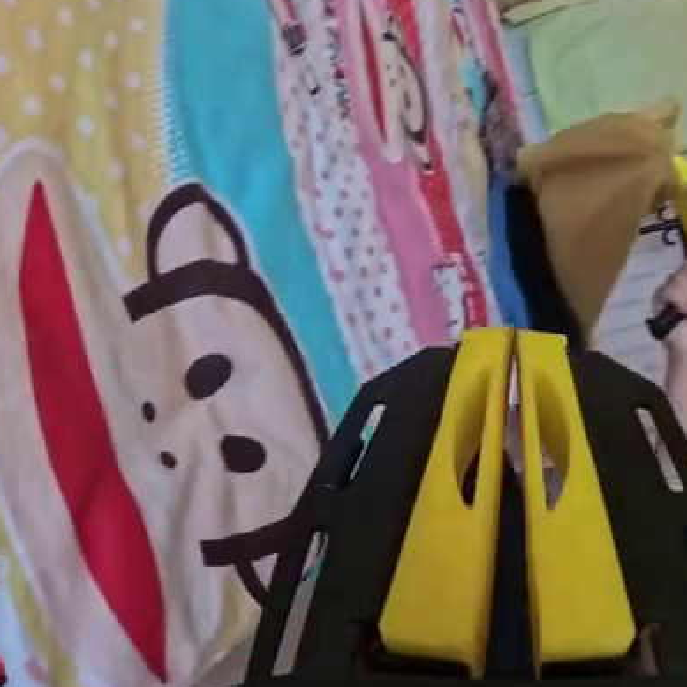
I need to know: is pixel (493,83) nearer the camera than pixel (285,345) is?
Options: No | Yes
No
I need to know: is pixel (606,574) nearer the camera than pixel (149,604) is?
Options: Yes | No
Yes
I need to know: is pixel (523,278) nearer the camera than pixel (389,306) is?
Options: Yes | No
No
what's the real distance pixel (389,306) to pixel (149,604)
Options: 240 millimeters | 52 millimeters | 112 millimeters | 24 millimeters
240 millimeters
How far would I have to move to get from pixel (408,338) to pixel (285,345) in a straight line?
Options: 138 millimeters | 56 millimeters | 88 millimeters
138 millimeters
Pixel (408,338): less than 200 millimeters from camera?
Options: Yes | No
No
